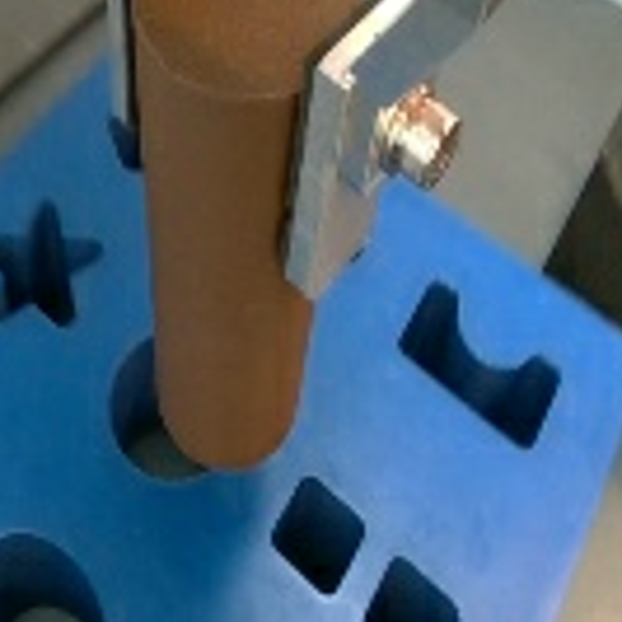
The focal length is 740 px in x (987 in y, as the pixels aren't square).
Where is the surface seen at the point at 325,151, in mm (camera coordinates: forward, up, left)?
(120, 19, -2)

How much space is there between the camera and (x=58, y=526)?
21.3 centimetres

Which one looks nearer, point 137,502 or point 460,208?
point 137,502

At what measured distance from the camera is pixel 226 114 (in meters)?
0.119

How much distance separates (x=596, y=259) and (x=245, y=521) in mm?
167

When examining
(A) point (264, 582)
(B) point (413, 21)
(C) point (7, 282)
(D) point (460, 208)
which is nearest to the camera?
(B) point (413, 21)

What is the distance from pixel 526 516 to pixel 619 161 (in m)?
0.187

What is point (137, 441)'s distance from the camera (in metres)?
0.278

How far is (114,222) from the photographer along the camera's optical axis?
10.58 inches

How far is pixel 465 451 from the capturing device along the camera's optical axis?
24.9 centimetres

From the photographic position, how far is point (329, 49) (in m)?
0.116

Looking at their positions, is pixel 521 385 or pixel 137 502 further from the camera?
pixel 521 385

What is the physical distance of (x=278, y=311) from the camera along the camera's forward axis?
156mm

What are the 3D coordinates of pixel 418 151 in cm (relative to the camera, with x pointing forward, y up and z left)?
(12.1, 1.9, -1.7)

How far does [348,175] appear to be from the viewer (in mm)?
122

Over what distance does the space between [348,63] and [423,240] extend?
0.588 feet

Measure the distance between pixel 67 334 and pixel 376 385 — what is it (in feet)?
0.349

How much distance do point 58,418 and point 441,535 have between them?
0.124 metres

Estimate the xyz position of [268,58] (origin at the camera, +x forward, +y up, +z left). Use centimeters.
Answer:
(12.1, 3.1, 0.7)

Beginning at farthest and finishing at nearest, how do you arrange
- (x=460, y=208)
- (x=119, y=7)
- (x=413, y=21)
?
(x=460, y=208) > (x=119, y=7) > (x=413, y=21)

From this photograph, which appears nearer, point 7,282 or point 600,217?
point 7,282

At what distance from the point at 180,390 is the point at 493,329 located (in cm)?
13.7

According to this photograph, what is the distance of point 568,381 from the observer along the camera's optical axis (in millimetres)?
269
